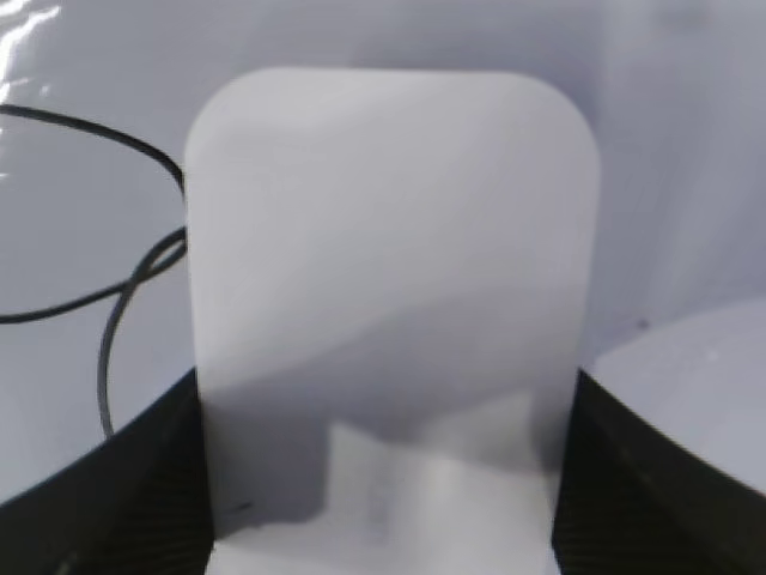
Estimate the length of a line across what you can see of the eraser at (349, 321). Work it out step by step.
Real size ≈ 6.0 cm
Edges: (193, 321), (582, 321)
Size in the image = 582 − 193 = 389 px
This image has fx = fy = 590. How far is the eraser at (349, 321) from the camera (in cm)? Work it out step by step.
Depth = focal length × real size ÷ size in the image = 590 × 6.0 ÷ 389 = 9.1 cm
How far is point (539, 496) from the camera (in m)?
0.098
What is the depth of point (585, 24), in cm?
12.6
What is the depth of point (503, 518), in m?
0.100
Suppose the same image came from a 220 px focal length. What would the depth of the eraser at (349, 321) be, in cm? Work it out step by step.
Depth = focal length × real size ÷ size in the image = 220 × 6.0 ÷ 389 = 3.4 cm
